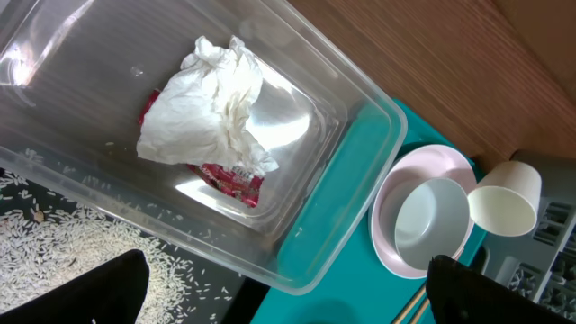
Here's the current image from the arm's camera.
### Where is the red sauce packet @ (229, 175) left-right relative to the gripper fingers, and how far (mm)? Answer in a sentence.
The lateral offset of the red sauce packet @ (229, 175) from the gripper fingertips is 56 mm left.

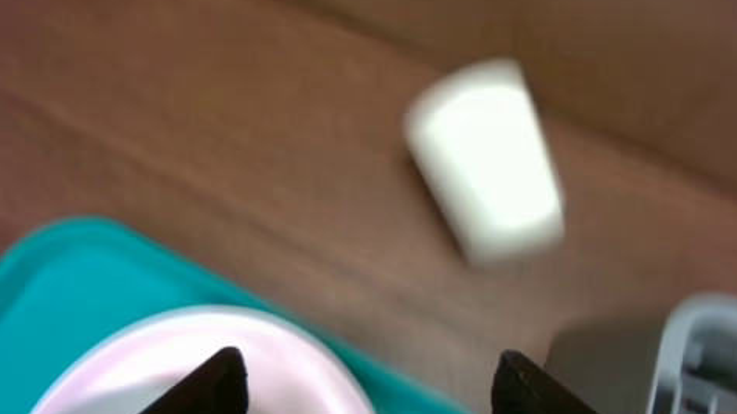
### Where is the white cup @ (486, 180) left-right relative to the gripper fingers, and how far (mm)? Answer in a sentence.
The lateral offset of the white cup @ (486, 180) from the gripper fingertips is 64 mm right.

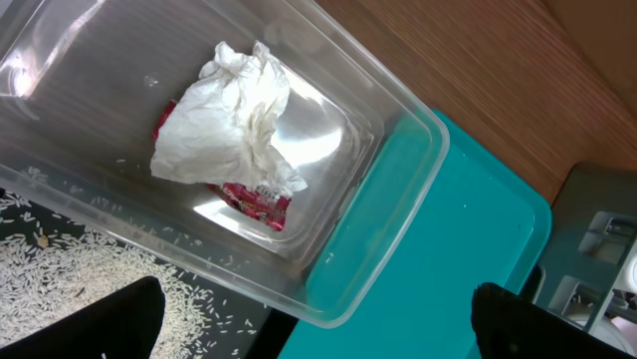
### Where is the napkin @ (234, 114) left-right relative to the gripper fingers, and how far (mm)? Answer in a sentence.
The lateral offset of the napkin @ (234, 114) from the gripper fingertips is 69 mm left.

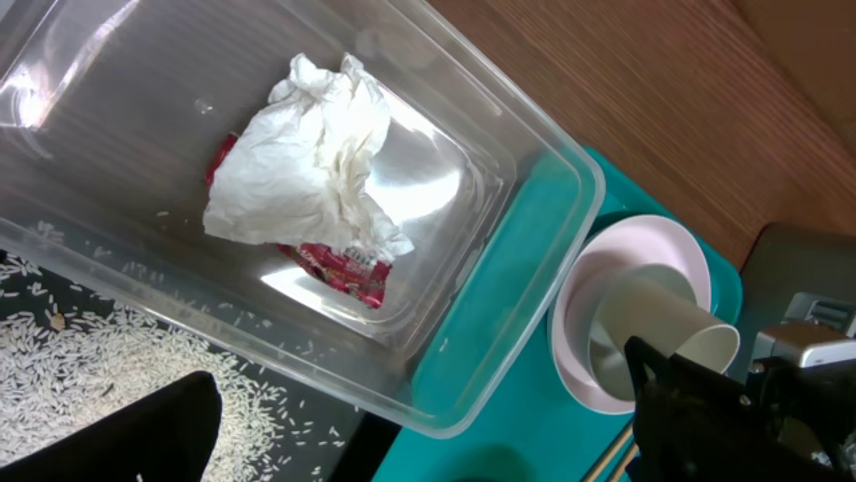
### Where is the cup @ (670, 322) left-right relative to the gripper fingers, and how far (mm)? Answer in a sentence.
The lateral offset of the cup @ (670, 322) from the gripper fingertips is 167 mm right.

